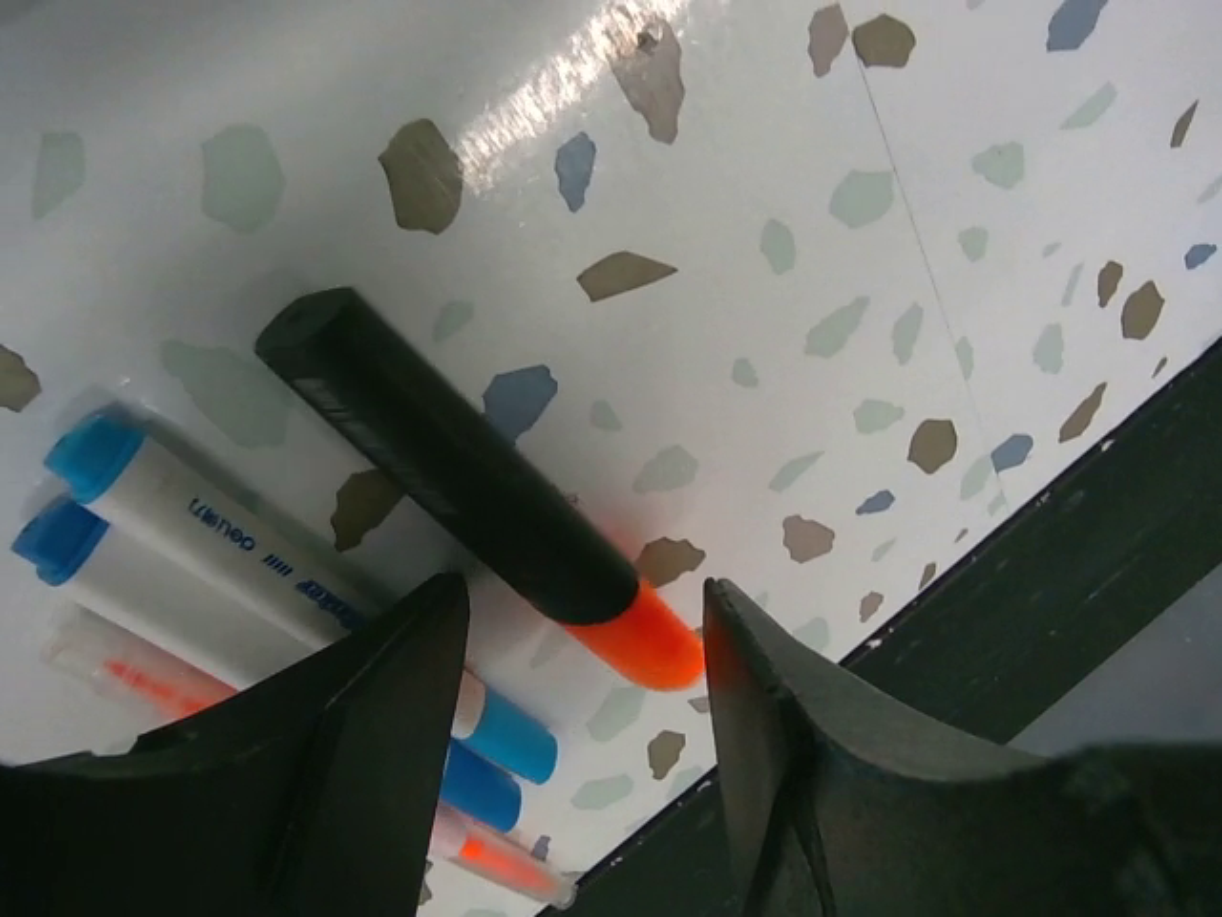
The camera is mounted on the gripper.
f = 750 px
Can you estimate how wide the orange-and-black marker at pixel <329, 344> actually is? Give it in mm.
17
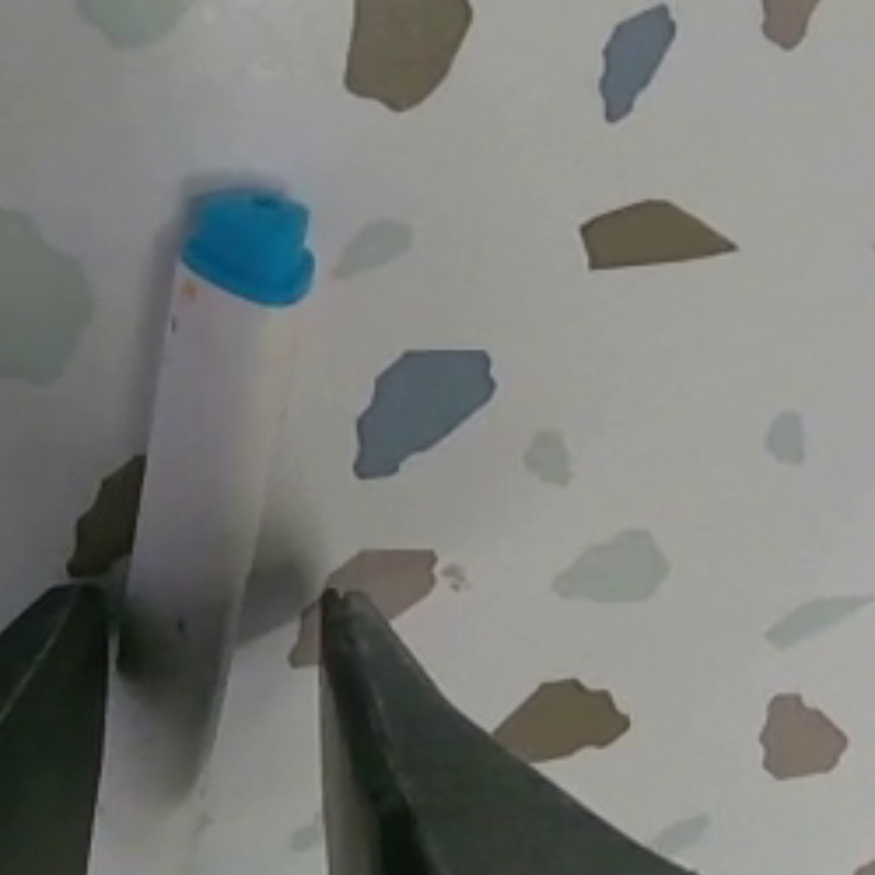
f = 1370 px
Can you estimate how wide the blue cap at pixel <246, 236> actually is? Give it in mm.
12
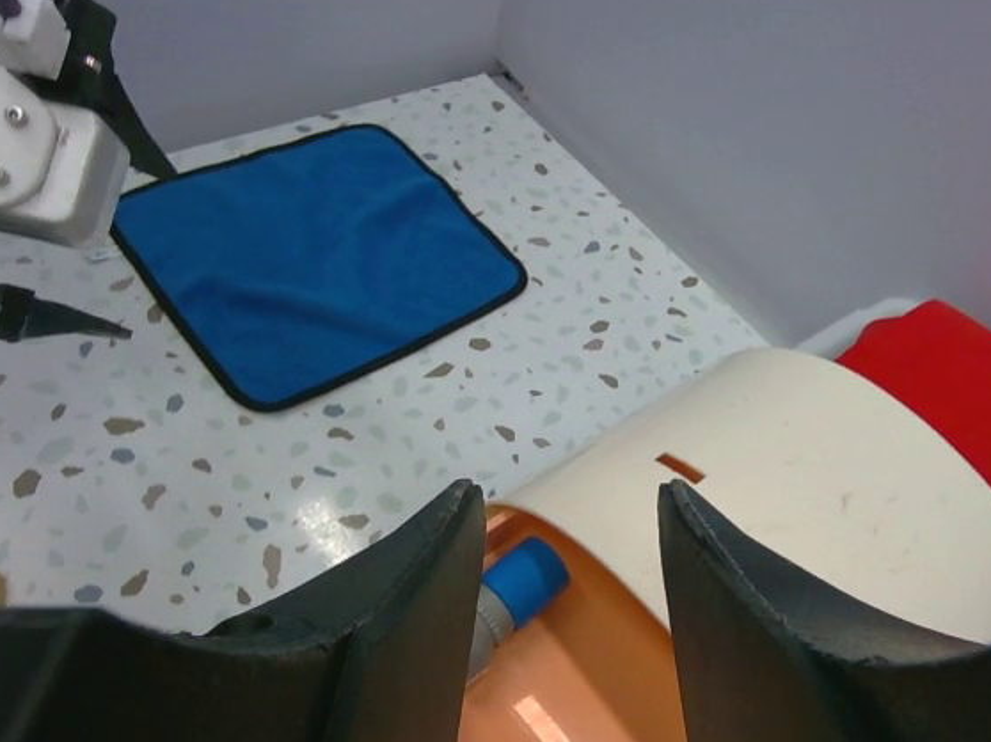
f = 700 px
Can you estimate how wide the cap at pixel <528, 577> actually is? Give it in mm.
30
